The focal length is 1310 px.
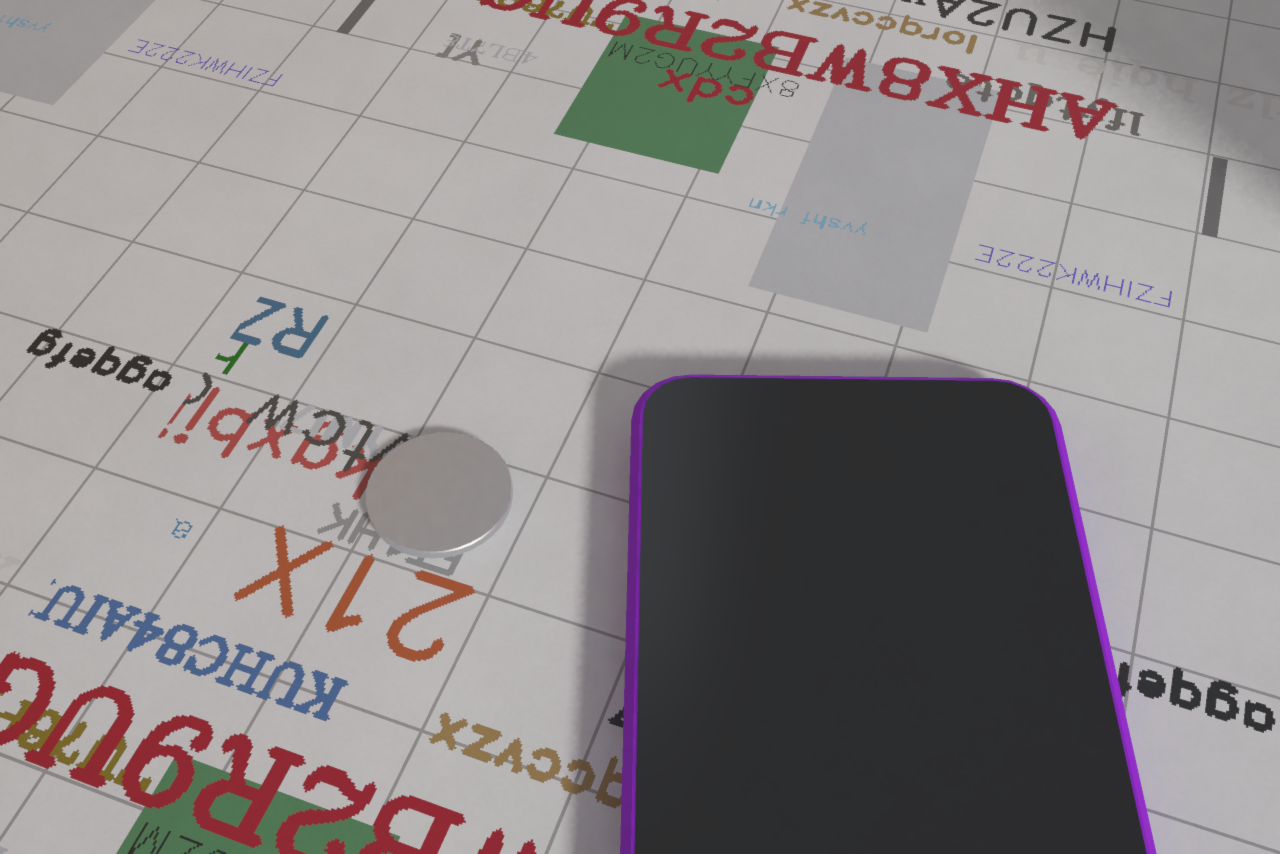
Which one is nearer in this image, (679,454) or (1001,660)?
(1001,660)

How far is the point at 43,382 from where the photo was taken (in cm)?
23.7

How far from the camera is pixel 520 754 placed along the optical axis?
194 millimetres

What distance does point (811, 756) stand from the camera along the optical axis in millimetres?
185

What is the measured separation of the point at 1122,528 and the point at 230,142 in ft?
0.631

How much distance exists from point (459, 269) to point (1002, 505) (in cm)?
11.1

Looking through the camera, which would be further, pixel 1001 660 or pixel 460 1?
pixel 460 1

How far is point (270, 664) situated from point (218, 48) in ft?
0.517

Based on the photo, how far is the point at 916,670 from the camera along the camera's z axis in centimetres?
19.4

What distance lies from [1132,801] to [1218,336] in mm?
101

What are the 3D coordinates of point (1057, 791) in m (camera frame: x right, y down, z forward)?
(0.058, 0.051, 0.182)

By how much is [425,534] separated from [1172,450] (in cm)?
12.9

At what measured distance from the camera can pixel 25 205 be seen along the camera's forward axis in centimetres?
26.5

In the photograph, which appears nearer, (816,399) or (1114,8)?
(816,399)

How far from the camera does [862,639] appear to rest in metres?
0.197

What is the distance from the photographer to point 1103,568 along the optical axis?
8.41 inches

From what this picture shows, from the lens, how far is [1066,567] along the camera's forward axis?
0.670 ft

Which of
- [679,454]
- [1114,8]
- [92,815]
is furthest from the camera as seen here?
[1114,8]

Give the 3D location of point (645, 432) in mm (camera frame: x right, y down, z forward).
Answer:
(1, 1, 220)

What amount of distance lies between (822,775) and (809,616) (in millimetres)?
25

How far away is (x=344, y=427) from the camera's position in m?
0.231

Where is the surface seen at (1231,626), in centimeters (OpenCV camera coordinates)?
(9.3, 3.1, 20.7)

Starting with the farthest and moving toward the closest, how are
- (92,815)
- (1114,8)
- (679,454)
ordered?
1. (1114,8)
2. (679,454)
3. (92,815)
